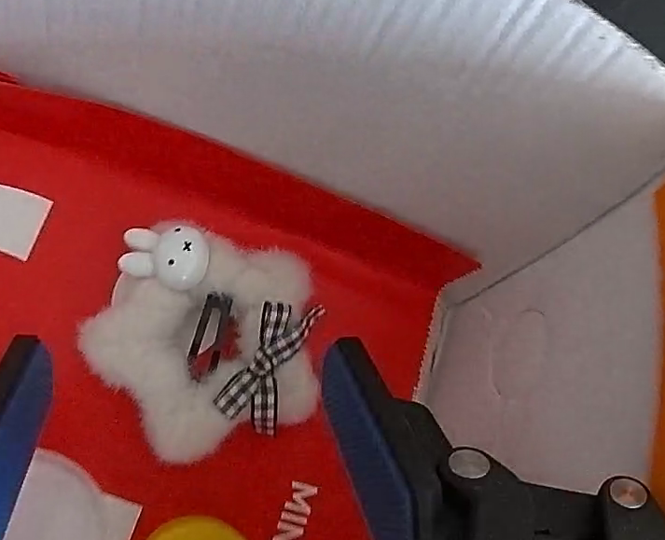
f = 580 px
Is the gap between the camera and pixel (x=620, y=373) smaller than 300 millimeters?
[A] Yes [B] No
A
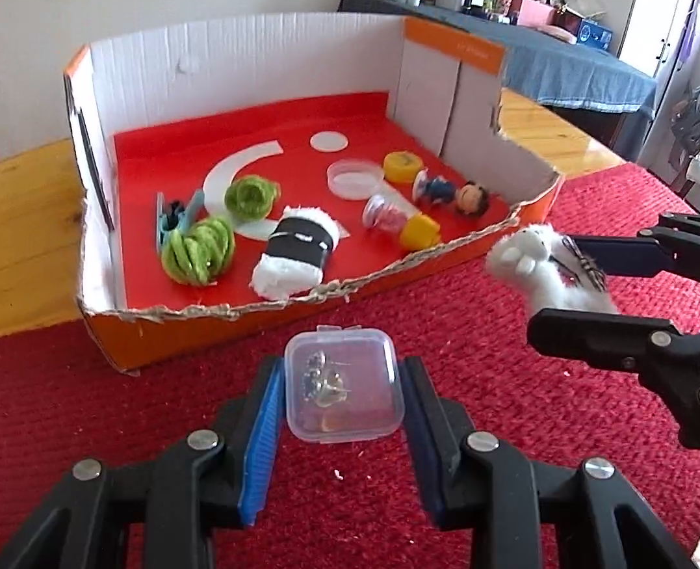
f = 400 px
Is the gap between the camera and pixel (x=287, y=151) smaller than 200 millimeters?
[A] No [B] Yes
A
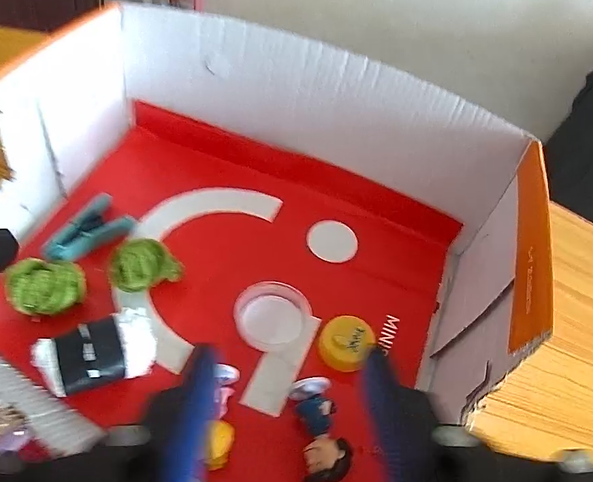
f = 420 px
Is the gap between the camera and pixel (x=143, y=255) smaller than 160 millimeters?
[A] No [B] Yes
A
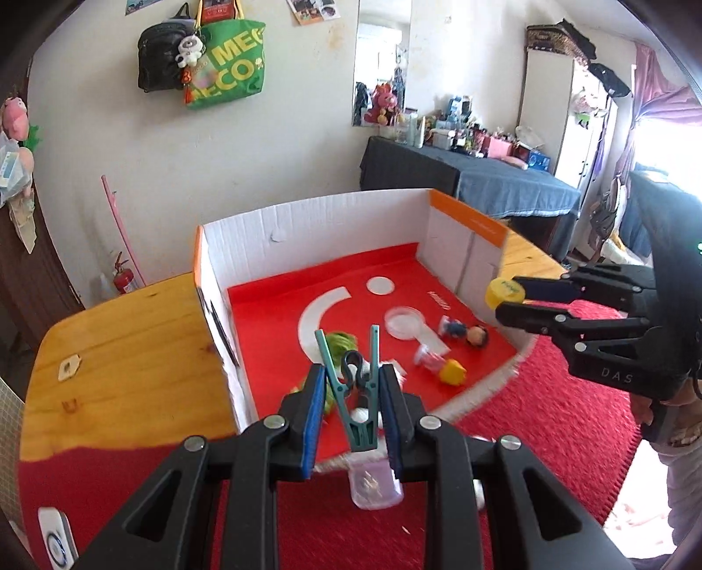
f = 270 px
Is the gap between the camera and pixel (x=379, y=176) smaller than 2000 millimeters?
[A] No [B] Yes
B
